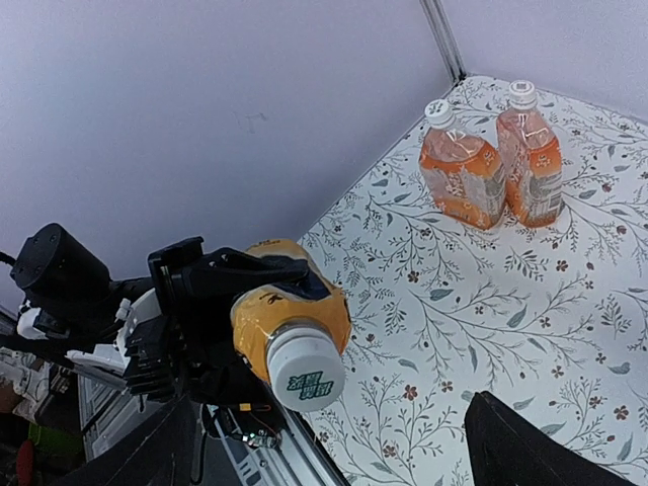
- Point (207, 354) is how far from the camera, in mm? No need to be exact.
- About 223 mm.
- Camera-to-point (389, 44) range, in mm? No need to be exact.
- It's 606 mm away.
- Is point (237, 93) more than 330 mm from where the picture was taken? (Y/N)
- Y
- Depth reading at point (554, 194), in mm? No need to be exact.
- Depth: 343 mm.
